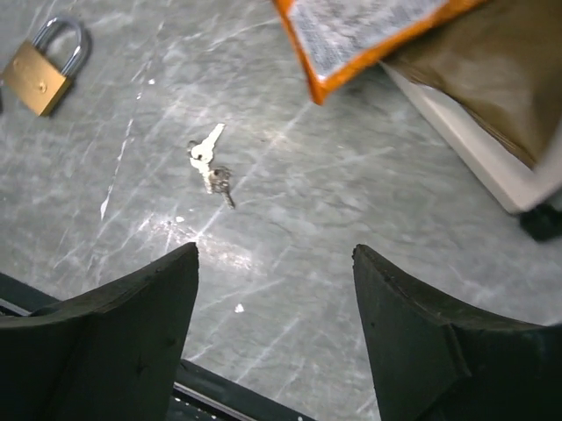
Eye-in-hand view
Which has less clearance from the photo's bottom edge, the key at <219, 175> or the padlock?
the key
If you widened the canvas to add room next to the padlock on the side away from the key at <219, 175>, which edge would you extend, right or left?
left
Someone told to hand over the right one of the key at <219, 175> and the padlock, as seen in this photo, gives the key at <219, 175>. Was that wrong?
no
